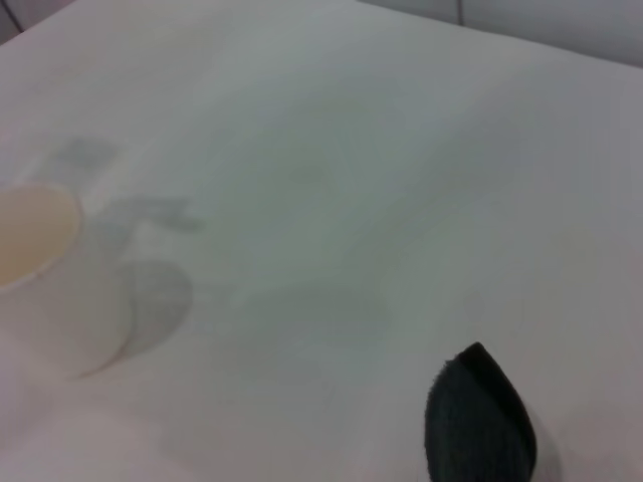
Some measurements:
Depth reading at the point at column 225, row 246?
(A) 0.369 m
(B) 0.243 m
Answer: A
How far does the point at column 266, row 187 lie from the point of view of this shot?
(A) 0.205 m
(B) 0.398 m
(C) 0.775 m
Answer: B
What distance is the point at column 25, row 181 from the camera at?
(A) 1.869 m
(B) 0.928 m
(C) 0.460 m
Answer: C
